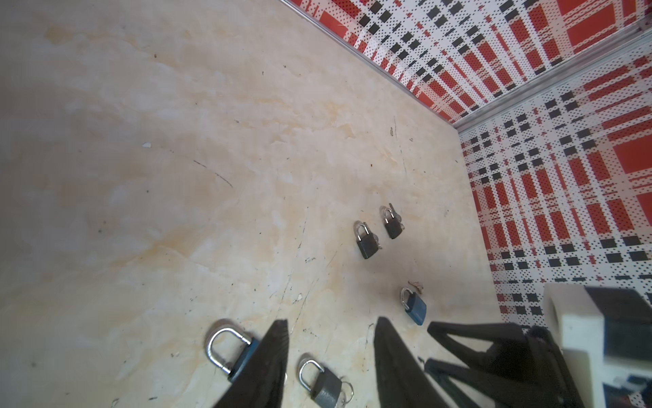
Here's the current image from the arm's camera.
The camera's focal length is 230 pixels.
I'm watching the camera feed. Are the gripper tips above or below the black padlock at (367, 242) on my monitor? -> below
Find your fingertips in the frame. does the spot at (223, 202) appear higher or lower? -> higher
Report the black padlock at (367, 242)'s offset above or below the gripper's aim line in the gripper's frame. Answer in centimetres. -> 12.9 cm down
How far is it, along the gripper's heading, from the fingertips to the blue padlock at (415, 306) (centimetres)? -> 20.7 cm
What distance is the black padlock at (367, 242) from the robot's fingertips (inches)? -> 10.9 in
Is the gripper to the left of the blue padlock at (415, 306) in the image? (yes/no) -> yes
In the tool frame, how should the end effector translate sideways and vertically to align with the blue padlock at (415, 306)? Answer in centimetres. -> 14.5 cm right and 23.1 cm down
